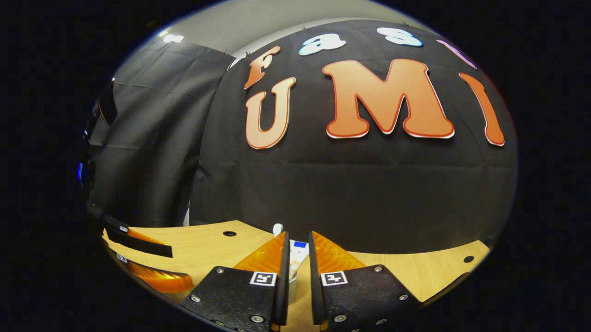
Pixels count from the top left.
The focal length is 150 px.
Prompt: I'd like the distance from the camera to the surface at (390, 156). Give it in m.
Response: 0.311

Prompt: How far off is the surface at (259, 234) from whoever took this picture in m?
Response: 0.515

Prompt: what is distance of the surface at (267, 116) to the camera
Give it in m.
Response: 0.557

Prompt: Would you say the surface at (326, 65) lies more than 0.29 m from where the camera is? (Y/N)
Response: Y

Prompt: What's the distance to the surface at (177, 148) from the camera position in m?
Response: 0.623

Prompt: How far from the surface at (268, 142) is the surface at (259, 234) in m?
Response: 0.409

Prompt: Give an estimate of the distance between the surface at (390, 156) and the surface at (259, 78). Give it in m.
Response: 0.727

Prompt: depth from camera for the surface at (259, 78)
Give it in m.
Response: 0.615

